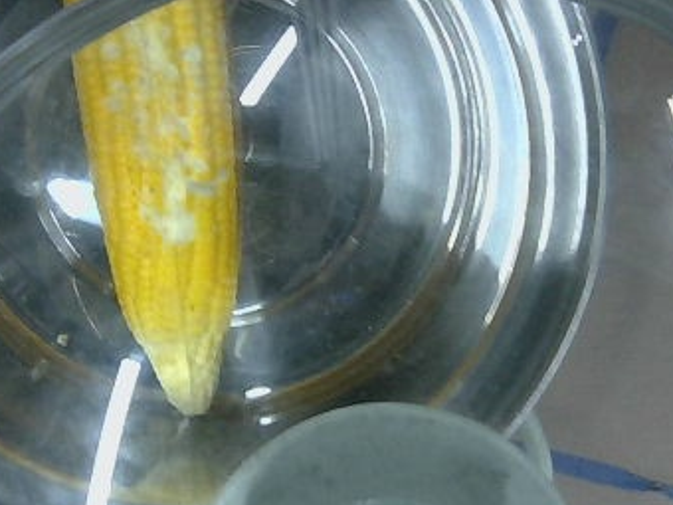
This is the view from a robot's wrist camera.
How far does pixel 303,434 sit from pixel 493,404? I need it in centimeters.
about 14.1 centimeters
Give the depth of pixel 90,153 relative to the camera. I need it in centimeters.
about 29.9 centimeters
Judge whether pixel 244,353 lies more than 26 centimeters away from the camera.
yes
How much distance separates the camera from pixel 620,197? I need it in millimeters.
about 399 millimeters
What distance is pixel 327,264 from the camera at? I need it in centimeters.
about 35.6 centimeters
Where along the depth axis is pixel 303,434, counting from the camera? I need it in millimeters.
about 159 millimeters
